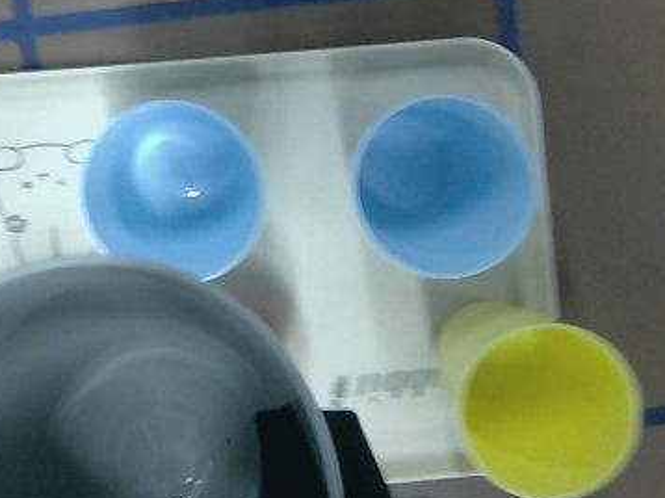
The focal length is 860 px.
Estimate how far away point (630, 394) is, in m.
0.35
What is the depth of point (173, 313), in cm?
18.3
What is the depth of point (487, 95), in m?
0.40
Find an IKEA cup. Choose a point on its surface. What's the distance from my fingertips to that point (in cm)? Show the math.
Where the fingertips would meet: at (311, 465), depth ≈ 16.0 cm
IKEA cup: at (547, 398), depth ≈ 37.6 cm
Forward = object depth − fingertip depth = 37.6 − 16.0 = 21.6 cm
Right of the fingertips ≈ 11.9 cm
Down from the fingertips ≈ 4.8 cm
Straight-line distance = √(forward² + right² + down²) = √(21.6² + 11.9² + 4.8²) = 25.1 cm
